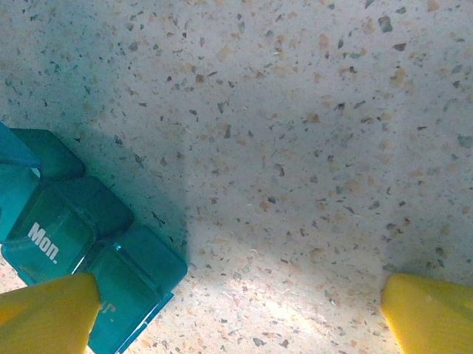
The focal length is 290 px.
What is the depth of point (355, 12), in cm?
8.4
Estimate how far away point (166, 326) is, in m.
0.118
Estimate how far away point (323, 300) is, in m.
0.098
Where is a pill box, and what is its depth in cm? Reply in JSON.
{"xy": [67, 221], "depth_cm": 9.6}
